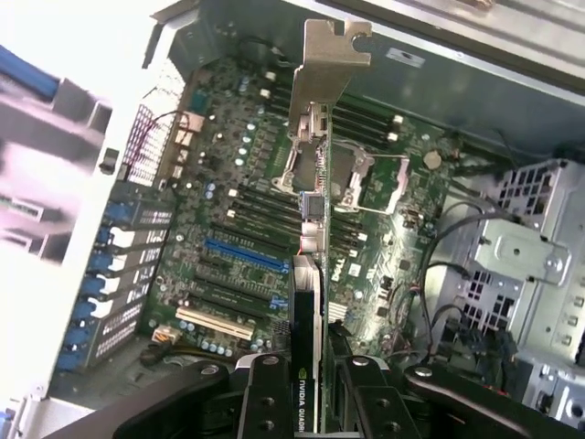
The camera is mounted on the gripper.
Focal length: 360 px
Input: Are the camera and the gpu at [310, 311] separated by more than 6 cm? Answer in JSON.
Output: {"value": true}
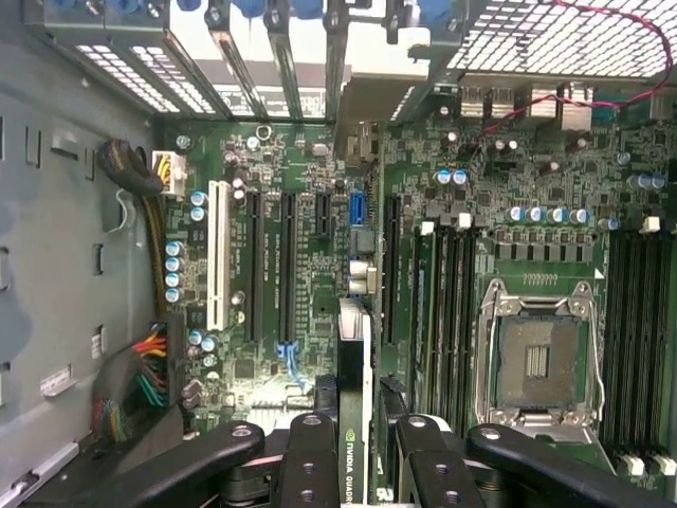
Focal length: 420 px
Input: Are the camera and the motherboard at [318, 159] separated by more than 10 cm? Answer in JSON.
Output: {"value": true}
